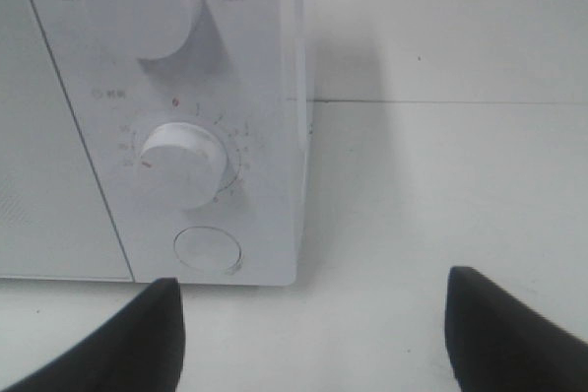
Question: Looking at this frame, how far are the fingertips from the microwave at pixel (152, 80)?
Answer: It's 12.6 cm.

